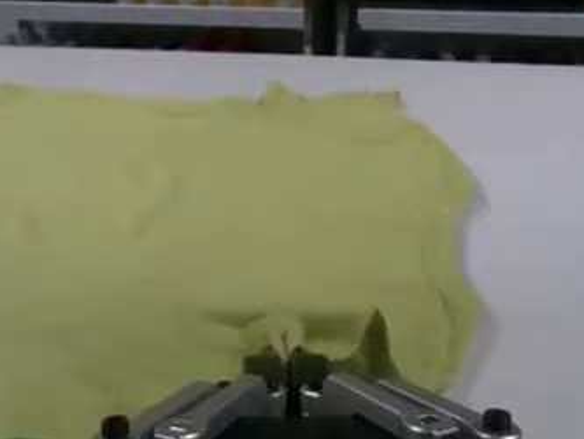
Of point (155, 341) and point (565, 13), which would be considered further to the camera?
point (565, 13)

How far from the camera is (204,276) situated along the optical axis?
374 mm

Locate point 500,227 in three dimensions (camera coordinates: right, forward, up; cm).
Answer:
(15.2, 42.8, -0.6)

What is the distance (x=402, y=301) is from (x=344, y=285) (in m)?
0.037

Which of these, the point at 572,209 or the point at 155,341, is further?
the point at 572,209

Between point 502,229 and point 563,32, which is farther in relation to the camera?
point 563,32

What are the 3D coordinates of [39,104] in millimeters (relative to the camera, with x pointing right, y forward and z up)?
(-265, 603, 120)

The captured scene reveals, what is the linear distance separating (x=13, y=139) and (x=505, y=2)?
0.969 meters

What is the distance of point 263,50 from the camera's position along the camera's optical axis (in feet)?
4.648

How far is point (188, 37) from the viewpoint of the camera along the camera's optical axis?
1.407 meters

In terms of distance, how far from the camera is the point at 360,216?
435mm

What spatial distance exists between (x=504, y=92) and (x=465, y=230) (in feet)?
0.902

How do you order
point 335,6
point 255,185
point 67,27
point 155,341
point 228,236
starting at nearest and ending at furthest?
point 155,341
point 228,236
point 255,185
point 335,6
point 67,27

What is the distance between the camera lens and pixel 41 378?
0.937 feet

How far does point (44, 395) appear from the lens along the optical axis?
0.279 metres

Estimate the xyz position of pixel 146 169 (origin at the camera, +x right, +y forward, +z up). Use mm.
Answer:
(-124, 492, 42)

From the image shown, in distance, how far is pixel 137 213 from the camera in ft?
1.437

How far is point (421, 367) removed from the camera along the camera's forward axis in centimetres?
30.2

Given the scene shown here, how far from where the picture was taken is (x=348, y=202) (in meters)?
0.452

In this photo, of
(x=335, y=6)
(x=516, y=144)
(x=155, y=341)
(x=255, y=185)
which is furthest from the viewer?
(x=335, y=6)

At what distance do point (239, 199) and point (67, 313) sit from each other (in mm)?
167

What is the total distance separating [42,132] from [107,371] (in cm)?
34.3

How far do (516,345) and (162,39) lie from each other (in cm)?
131.8
